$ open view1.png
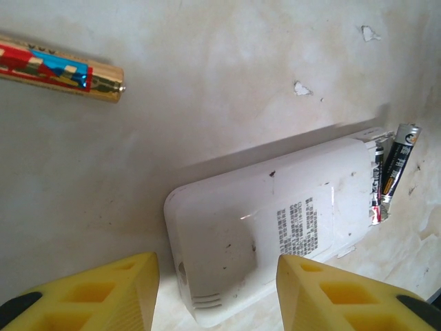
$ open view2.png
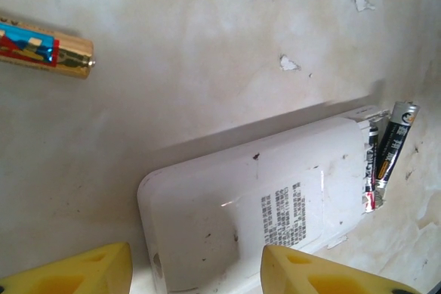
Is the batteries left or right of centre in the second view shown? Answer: Right
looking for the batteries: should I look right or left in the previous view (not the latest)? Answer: Right
